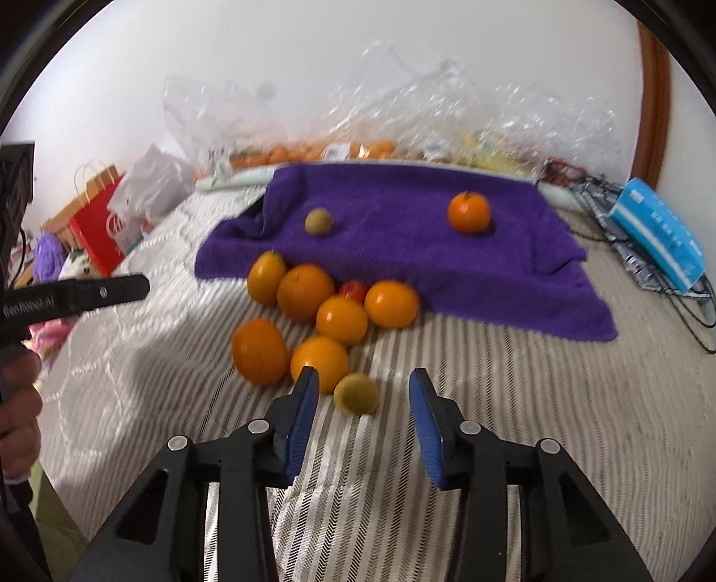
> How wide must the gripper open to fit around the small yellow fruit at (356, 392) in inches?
I'd put it at 1.0 inches.
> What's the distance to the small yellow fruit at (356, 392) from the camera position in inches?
5.7 inches from the camera.
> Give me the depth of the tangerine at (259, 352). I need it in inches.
The tangerine at (259, 352) sits about 5.9 inches away.
